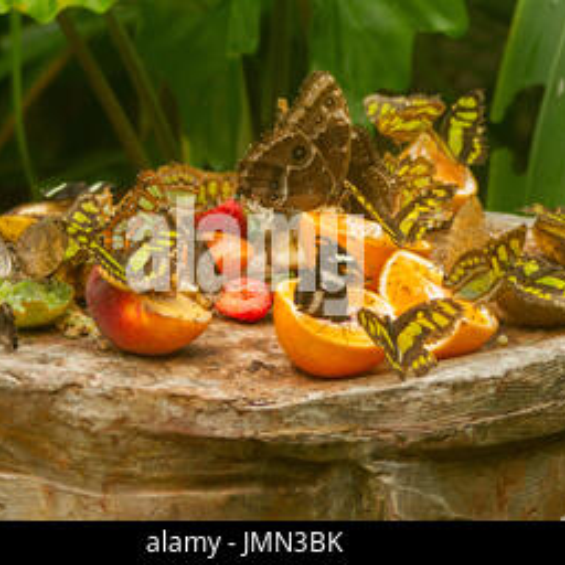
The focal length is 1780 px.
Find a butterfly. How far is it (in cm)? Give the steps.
Location: (301, 151)
Edges: (268, 206), (338, 87)
Apparent span = √((338 − 268)² + (206 − 87)²) = 138 px
Physical span ≈ 9.2 cm
Depth = focal length × physical span / apparent span = 1780 × 9.2 / 138 = 118.7 cm
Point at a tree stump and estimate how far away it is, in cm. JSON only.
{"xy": [254, 424], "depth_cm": 104.0}
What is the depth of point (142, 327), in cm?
110.0
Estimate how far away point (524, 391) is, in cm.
108.7
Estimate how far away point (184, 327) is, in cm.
110.3
